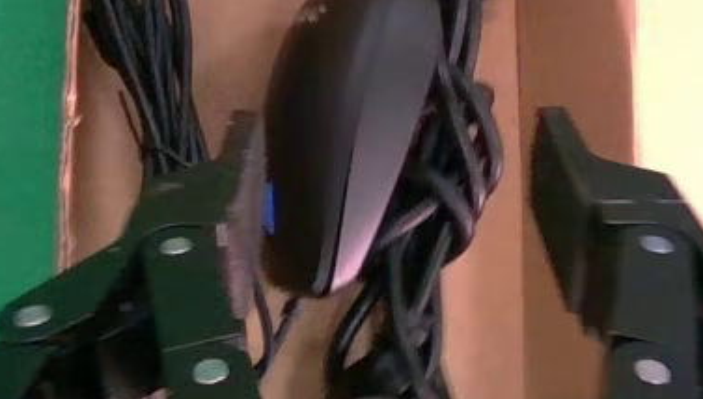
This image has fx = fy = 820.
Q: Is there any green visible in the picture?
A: Yes, there is a green surface along the left side.
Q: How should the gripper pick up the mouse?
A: Grip its sides gently and avoid snagging the cables.
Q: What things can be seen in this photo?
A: A dark computer mouse and bundles of black cable in a cardboard box, with a green surface beside it and black gripper fingers at the edges.
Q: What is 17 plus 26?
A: 17 plus 26 is 43.
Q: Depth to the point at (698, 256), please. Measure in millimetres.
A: 119
